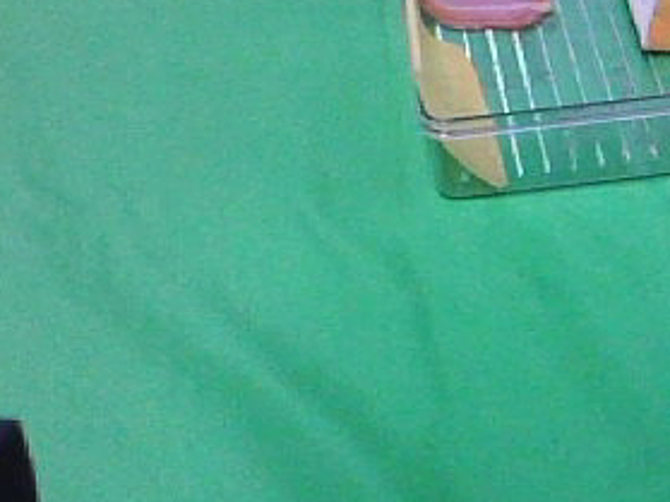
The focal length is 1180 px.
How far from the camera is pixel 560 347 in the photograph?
416 mm

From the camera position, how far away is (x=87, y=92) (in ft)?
1.68

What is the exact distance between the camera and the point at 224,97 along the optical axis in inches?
19.88

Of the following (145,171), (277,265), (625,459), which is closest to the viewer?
(625,459)

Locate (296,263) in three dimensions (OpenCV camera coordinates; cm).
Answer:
(-1.4, 0.4, 44.9)

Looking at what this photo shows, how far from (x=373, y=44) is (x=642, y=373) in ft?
0.64

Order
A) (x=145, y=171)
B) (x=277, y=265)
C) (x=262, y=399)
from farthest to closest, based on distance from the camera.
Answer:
1. (x=145, y=171)
2. (x=277, y=265)
3. (x=262, y=399)

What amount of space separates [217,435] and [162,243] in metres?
0.09

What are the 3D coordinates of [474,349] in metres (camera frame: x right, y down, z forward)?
(0.049, 0.035, 0.419)

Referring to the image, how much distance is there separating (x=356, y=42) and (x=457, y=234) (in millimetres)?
115

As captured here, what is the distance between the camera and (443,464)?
39.4cm

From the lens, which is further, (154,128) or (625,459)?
(154,128)

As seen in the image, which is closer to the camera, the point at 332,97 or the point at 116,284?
the point at 116,284

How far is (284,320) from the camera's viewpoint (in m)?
0.43

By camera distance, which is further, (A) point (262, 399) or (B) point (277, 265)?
(B) point (277, 265)

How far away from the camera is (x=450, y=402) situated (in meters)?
0.41

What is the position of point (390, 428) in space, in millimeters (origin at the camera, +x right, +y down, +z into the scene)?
(19, 60, 404)

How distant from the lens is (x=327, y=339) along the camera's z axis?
42.8 cm

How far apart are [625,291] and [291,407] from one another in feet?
0.42

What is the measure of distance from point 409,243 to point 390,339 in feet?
0.14

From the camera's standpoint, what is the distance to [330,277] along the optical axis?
0.44m

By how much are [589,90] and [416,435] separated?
17.5 centimetres

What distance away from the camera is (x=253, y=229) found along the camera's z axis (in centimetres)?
46.1
